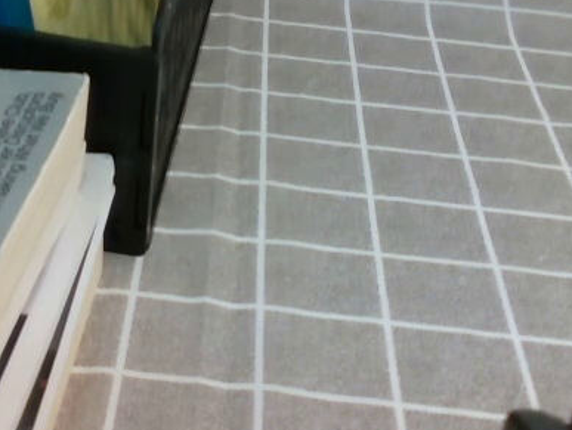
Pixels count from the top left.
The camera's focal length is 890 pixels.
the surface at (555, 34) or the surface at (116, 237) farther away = surface at (555, 34)
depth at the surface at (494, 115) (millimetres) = 483
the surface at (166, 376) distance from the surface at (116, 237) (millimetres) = 68
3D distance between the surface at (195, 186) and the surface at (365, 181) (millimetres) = 81
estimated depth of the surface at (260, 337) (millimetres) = 337
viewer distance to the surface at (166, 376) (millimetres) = 315
